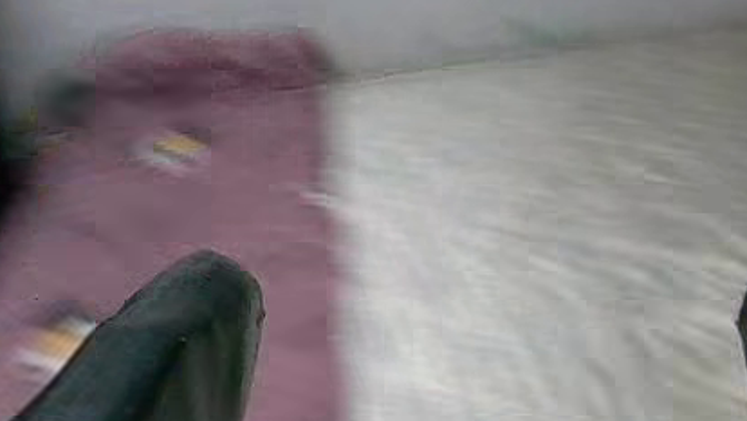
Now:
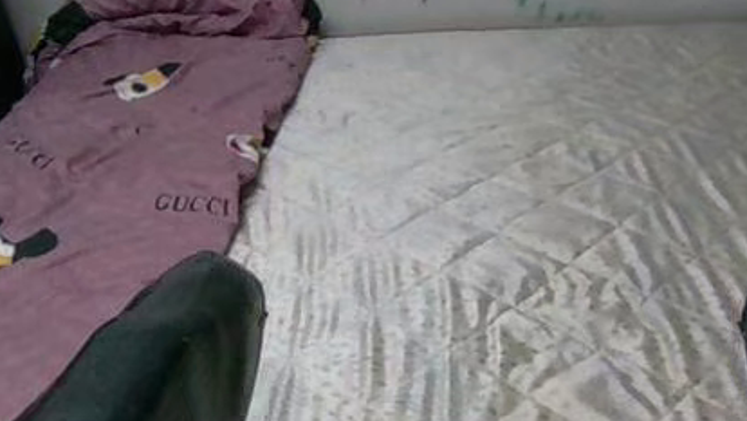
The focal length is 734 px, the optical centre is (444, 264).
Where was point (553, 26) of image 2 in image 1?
[548, 49]
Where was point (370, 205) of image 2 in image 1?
[462, 235]
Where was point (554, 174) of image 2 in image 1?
[627, 183]
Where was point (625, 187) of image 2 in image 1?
[699, 185]
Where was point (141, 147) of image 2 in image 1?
[201, 210]
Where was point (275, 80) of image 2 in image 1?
[308, 129]
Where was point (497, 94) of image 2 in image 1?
[530, 117]
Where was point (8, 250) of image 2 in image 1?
hidden
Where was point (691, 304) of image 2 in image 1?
out of view
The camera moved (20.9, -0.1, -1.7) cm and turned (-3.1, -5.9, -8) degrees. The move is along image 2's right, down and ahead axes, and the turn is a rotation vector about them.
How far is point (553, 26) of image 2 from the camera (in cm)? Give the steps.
In image 1: (548, 49)
Lens distortion: small
Without the rotation = (548, 49) rotated by (3.1, 5.9, 8) degrees = (662, 23)
Shift in x = 662 - 553 = 109 px
Pixels from centre = 662 - 444 = 218 px
Depth = (focal length · move right - pixels from centre · move ahead) / shift = (734 · 20.9 - 218 · (-1.7)) / 109 = (15340.6 - (-370.6)) / 109 = 15711.2 / 109 = 144.1 cm
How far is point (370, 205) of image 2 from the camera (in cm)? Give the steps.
In image 1: (462, 235)
Lens distortion: small
Without the rotation = (462, 235) rotated by (3.1, 5.9, 8) degrees = (545, 203)
Shift in x = 545 - 370 = 175 px
Pixels from centre = 545 - 444 = 101 px
Depth = (focal length · move right - pixels from centre · move ahead) / shift = (734 · 20.9 - 101 · (-1.7)) / 175 = (15340.6 - (-171.7)) / 175 = 15512.3 / 175 = 88.6 cm
